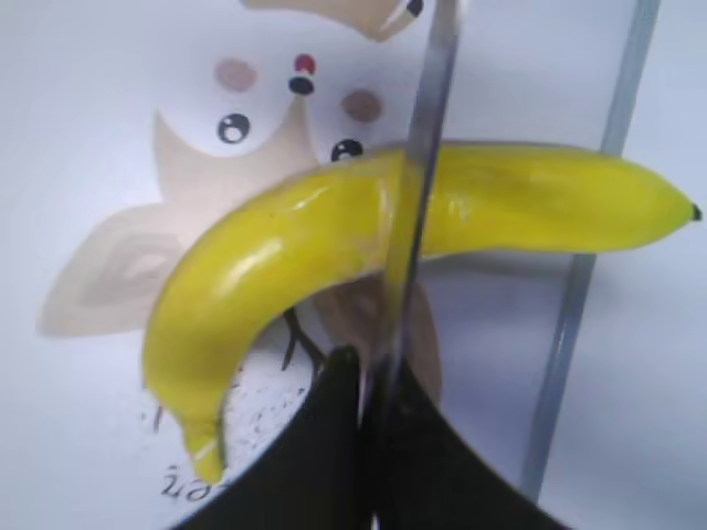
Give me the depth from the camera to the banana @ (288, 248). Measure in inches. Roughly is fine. ~6 in.
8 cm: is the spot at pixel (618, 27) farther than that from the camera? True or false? True.
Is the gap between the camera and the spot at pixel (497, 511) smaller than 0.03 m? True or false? False.
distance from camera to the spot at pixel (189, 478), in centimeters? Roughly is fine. ~20 cm.
